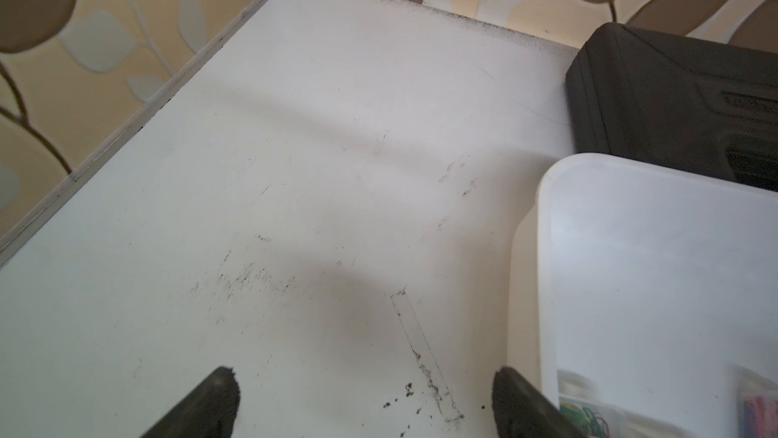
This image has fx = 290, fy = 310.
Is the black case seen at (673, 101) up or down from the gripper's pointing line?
up
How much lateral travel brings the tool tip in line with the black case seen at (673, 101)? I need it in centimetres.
right by 25.6 centimetres
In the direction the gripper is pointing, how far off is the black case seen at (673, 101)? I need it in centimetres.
19.3 centimetres
